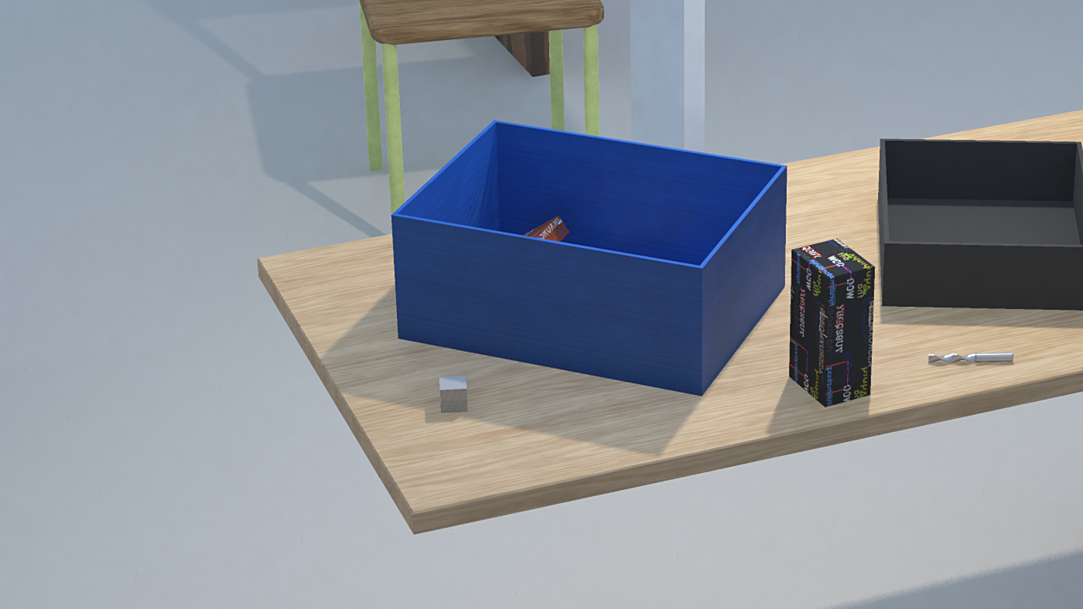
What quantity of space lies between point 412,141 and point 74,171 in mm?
699

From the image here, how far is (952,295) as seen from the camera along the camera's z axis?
11.110 feet

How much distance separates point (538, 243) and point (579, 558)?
115.3cm

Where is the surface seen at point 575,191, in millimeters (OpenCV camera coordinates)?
(43, -146, 3513)

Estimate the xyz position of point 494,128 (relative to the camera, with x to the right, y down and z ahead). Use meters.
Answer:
(-0.060, -0.227, 3.516)

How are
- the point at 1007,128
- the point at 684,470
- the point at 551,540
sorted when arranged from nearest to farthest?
1. the point at 684,470
2. the point at 1007,128
3. the point at 551,540

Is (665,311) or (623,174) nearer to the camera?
(665,311)

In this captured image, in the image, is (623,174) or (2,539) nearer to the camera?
(623,174)

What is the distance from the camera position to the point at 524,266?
323.4 cm

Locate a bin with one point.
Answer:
[981, 211]

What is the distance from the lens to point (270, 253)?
5.23 m

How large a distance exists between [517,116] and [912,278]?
2483 mm

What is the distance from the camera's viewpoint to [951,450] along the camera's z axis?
14.841 ft

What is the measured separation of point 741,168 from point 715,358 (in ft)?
0.94

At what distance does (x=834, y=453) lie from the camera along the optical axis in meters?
4.52

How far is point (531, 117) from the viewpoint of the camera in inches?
227.42

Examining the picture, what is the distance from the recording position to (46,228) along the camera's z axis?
17.575ft

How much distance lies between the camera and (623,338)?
322.2cm
